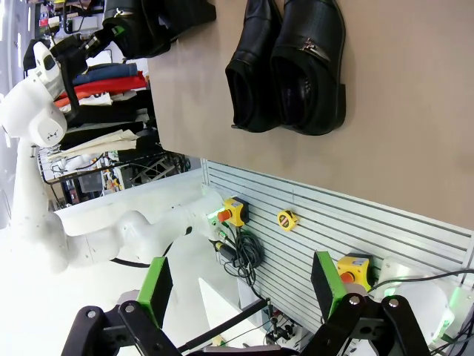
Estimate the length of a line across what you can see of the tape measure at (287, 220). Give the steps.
True size ≈ 6.2 cm
Opposite edges: (279, 212), (294, 227)
Size in pixels = √((294 - 279)² + (227 - 212)²) = 21 px
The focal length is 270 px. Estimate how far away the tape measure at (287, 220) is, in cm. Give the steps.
Distance from the camera = focal length · true size / size in pixels = 270 · 6.2 / 21 = 79.7 cm
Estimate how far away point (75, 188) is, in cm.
332.5
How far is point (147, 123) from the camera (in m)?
1.882
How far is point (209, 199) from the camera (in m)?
1.030
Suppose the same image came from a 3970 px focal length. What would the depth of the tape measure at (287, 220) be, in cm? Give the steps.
Distance from the camera = focal length · true size / size in pixels = 3970 · 6.2 / 21 = 1172.1 cm
